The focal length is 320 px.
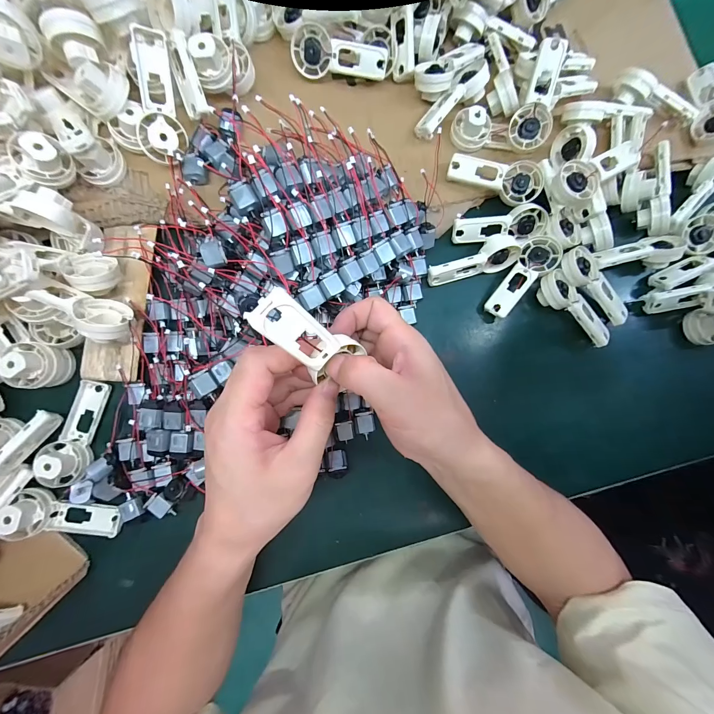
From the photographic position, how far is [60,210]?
25.3 cm

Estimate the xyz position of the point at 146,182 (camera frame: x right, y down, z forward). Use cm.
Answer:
(-19.7, -16.3, 30.2)

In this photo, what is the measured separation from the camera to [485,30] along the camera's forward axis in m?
0.343

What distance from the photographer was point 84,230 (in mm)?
274

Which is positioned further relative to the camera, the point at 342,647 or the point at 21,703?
the point at 21,703

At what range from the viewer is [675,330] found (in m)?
0.357

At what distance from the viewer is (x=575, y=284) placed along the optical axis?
32.8 cm

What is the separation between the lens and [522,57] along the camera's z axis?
0.336m

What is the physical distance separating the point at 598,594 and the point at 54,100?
2.025ft

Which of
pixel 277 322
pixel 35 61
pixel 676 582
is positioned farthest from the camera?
pixel 676 582

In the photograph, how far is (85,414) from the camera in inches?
11.77

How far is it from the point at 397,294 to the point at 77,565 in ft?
1.235

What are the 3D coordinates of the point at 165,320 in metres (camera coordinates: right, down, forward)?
(-0.177, -0.034, 0.299)

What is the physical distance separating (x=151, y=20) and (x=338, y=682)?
549mm

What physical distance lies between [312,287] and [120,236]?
0.669ft

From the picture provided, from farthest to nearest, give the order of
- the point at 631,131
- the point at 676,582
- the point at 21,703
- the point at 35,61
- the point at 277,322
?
the point at 21,703
the point at 631,131
the point at 676,582
the point at 35,61
the point at 277,322

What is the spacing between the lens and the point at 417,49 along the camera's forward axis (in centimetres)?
32.8

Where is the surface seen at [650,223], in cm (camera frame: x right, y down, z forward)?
(30.9, -14.0, 33.9)

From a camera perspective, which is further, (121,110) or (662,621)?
(121,110)

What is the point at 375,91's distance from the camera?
1.127 ft

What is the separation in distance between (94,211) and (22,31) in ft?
0.411

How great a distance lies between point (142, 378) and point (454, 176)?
1.180 ft

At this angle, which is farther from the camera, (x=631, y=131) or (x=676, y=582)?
(x=631, y=131)
